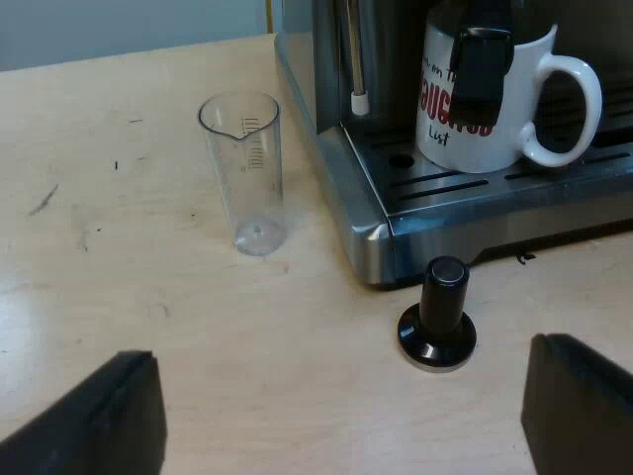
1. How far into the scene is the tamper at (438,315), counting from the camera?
355 mm
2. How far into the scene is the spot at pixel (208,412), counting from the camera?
357 mm
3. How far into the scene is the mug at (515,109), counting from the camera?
383 mm
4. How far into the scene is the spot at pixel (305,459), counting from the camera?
335 mm
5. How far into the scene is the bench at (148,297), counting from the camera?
420 mm
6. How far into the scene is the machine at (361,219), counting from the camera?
395 mm
